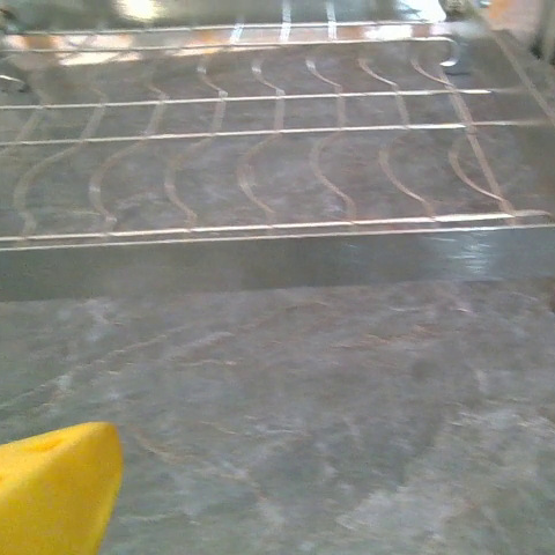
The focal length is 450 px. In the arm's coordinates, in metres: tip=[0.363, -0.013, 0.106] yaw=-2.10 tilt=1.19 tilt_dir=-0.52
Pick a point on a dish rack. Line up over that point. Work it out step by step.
Dish rack: at (198, 145)
Going straight down, the gripper lands at: (353, 544)
Gap right in the image ≈ -0.105 m
Gap up in the image ≈ 0.240 m
Image right, in the arm's axes = (cos(yaw), sin(yaw)) = (cos(-2.10), sin(-2.10)) = (-0.505, -0.863)
Image up, in the arm's axes = (-sin(yaw), cos(yaw)) = (0.863, -0.505)
Move = gap right × image right + gap up × image up = -0.105 × (-0.505, -0.863) + 0.240 × (0.863, -0.505) = (0.260, -0.031) m
New position = tip + move = (0.363, -0.013) + (0.260, -0.031) = (0.623, -0.044) m
Length of the move = √(0.260² + (-0.031)²) = 0.262 m
Lined up already (within 0.02 m)? 0.262 ≥ 0.02, so no
